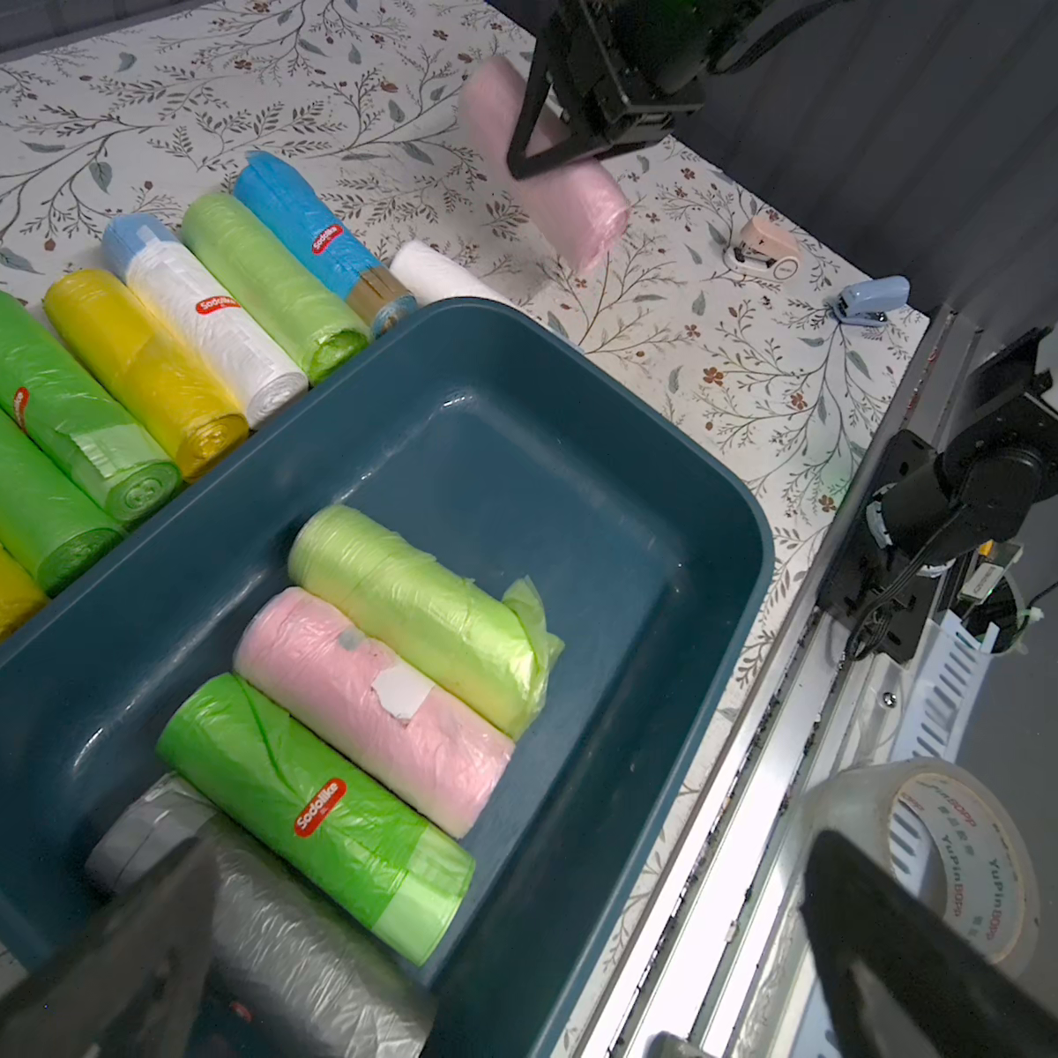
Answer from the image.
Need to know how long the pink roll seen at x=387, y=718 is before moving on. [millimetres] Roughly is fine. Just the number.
129
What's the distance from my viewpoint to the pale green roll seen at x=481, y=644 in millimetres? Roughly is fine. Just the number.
284
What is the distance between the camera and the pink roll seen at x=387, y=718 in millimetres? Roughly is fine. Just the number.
262
